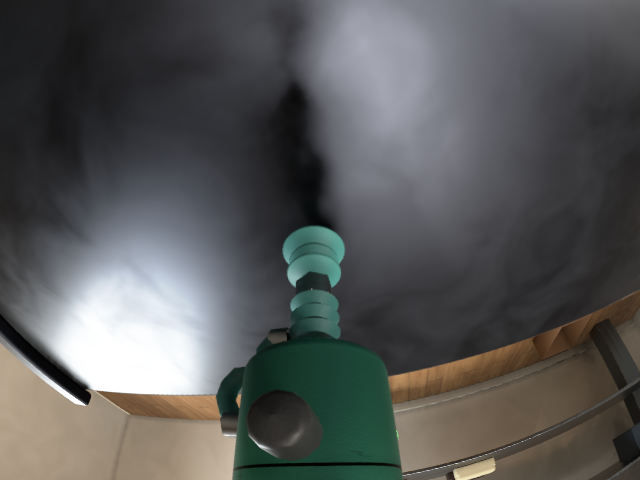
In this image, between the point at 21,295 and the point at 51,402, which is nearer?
the point at 21,295

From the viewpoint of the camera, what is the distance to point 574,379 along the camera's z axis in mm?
1911

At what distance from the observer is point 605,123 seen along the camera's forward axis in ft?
0.31

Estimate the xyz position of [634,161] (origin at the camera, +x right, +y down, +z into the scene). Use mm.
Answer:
(178, -45, 106)

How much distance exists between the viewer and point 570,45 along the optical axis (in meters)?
0.08

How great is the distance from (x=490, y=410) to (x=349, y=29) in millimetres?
2824

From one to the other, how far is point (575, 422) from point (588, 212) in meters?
2.27

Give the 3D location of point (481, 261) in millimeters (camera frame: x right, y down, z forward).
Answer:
(84, 11, 146)

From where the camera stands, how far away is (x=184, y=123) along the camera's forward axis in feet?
0.32

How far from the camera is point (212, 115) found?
9.8cm

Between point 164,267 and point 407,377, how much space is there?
222.6 cm

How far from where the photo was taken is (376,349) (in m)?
0.19

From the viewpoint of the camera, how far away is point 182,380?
218 millimetres

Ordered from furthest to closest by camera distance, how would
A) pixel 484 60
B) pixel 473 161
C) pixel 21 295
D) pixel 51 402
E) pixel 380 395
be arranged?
pixel 51 402 > pixel 21 295 > pixel 473 161 > pixel 484 60 > pixel 380 395

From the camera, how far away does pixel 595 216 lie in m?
0.13

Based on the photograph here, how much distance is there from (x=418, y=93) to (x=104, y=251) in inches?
6.31

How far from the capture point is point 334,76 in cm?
9.2

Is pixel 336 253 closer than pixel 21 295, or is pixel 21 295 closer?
pixel 336 253

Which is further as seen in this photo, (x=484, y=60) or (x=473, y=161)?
(x=473, y=161)

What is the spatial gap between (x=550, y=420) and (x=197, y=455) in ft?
10.30

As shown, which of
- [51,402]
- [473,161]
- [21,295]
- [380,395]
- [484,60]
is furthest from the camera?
[51,402]

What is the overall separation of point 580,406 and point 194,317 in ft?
10.17

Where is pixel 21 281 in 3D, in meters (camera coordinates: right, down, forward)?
(-0.214, 0.030, 0.147)
